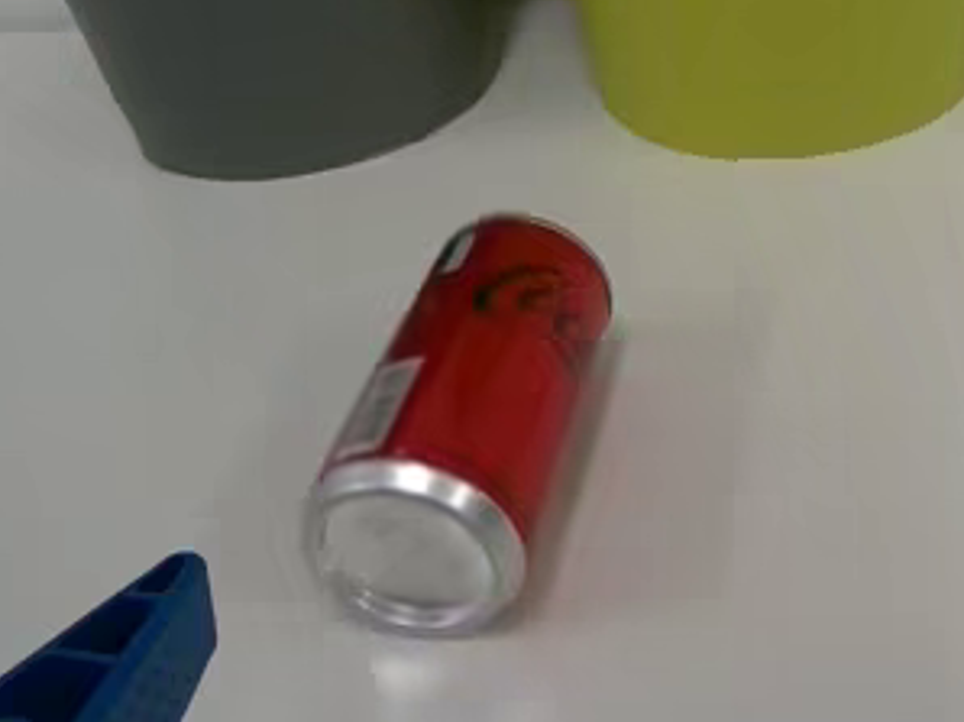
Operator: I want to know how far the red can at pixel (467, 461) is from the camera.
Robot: 27.8 cm
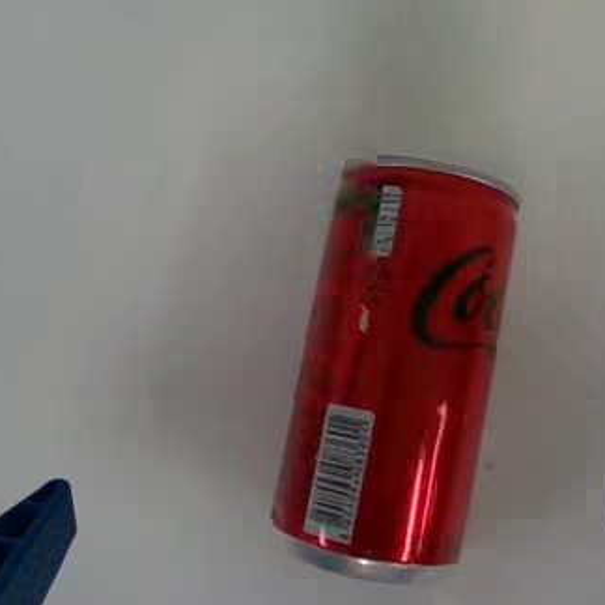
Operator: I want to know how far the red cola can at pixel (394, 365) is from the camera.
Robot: 18.0 cm
